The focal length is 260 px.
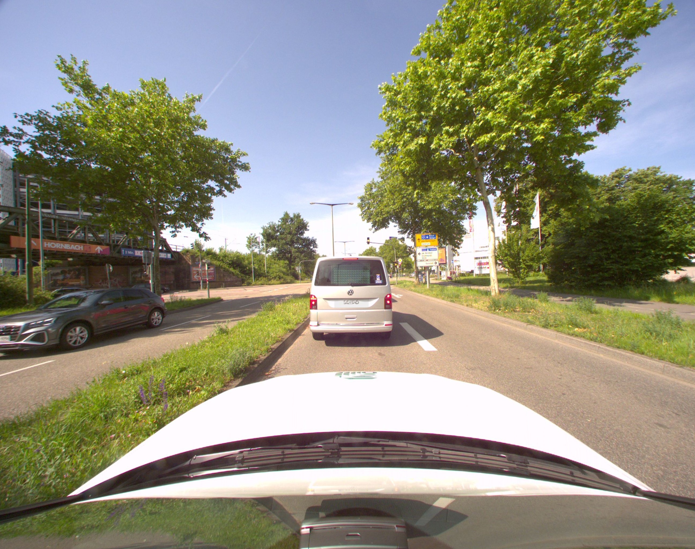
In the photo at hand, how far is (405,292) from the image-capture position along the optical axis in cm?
2201

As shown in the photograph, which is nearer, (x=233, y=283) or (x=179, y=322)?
(x=179, y=322)

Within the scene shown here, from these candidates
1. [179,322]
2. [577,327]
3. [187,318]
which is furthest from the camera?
[187,318]

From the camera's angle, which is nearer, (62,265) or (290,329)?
(290,329)

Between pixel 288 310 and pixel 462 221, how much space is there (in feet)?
71.9

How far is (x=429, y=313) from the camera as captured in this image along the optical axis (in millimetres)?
9991

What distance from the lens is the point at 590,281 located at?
14.2m

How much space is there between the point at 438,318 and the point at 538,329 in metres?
2.93

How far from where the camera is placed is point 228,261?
167 ft

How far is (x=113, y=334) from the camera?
756 centimetres

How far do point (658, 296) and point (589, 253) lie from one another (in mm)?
3381

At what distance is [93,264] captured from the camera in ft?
129

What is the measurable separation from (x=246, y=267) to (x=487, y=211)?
1955 inches

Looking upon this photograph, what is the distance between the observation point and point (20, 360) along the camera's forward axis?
18.9ft

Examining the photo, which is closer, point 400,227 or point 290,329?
point 290,329

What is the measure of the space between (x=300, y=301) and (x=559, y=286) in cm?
1684

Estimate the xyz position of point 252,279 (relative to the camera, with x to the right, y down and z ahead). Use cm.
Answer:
(-2025, 128, 5251)

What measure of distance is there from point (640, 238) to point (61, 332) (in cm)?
2340

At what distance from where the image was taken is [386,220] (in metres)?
25.5

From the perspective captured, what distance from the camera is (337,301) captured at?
5.54m

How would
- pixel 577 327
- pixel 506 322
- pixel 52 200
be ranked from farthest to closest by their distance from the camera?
pixel 52 200
pixel 506 322
pixel 577 327

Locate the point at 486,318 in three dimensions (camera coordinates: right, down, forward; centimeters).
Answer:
(445, 150, 863)

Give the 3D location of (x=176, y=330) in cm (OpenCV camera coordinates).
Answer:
(-567, 184, 837)
